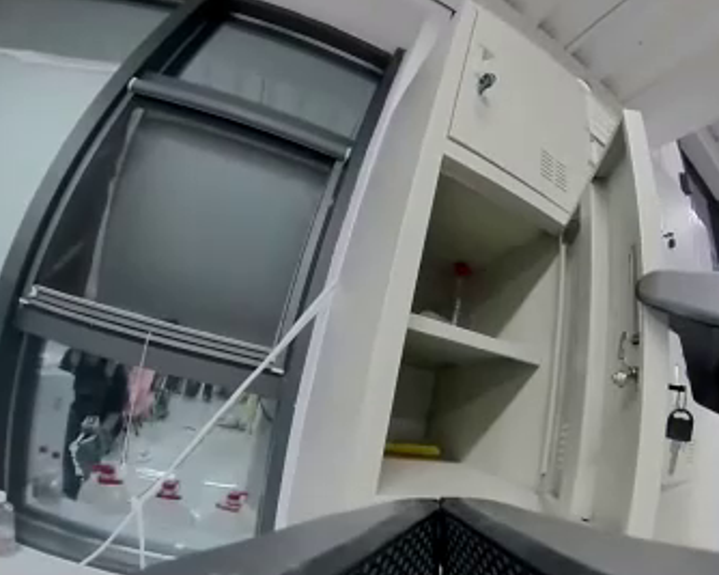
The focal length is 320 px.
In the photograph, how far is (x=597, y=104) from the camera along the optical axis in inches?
24.79

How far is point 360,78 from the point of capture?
1.540 metres

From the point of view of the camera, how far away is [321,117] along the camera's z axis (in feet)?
4.681

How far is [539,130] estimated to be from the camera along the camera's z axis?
507mm

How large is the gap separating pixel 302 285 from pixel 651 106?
1989mm

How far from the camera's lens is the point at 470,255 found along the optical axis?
2.253 ft

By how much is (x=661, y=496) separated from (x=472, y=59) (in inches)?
37.19

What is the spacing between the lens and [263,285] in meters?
1.130

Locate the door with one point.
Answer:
(599, 341)

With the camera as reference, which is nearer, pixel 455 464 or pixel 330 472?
pixel 330 472

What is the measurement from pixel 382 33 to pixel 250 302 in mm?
1351

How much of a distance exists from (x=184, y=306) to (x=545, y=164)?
3.565 ft

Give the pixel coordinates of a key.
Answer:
(679, 421)

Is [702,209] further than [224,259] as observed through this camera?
Yes

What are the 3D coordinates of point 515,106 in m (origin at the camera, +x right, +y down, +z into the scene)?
(0.257, -0.329, 0.500)

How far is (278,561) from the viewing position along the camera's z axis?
0.061 metres

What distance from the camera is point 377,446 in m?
0.301

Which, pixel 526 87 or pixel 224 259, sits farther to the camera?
pixel 224 259

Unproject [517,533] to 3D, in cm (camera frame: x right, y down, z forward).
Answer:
(4.0, 6.7, 6.6)
